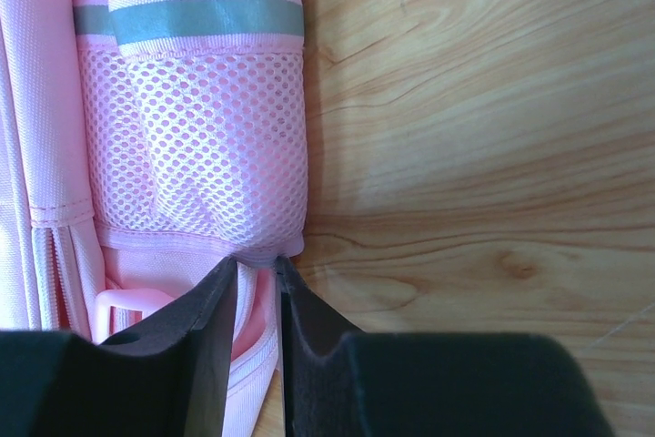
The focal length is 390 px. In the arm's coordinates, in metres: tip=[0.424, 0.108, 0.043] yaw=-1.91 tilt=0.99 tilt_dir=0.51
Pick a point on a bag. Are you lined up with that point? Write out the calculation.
Bag: pixel (99, 147)
Going straight down, the gripper lands at: (255, 267)
Offset right in the image ~ -0.050 m
Offset up in the image ~ 0.044 m
Image right, in the arm's axes = (cos(yaw), sin(yaw)) = (cos(-1.91), sin(-1.91)) = (-0.333, -0.943)
Image up, in the arm's axes = (-sin(yaw), cos(yaw)) = (0.943, -0.333)
Move = offset right * image right + offset up * image up = -0.050 * (-0.333, -0.943) + 0.044 * (0.943, -0.333) = (0.058, 0.032) m
New position = tip + move = (0.424, 0.108) + (0.058, 0.032) = (0.482, 0.140) m
Distance to move = sqrt(0.058**2 + 0.032**2) = 0.066 m
Lined up (within 0.02 m)? 0.066 >= 0.02, so no
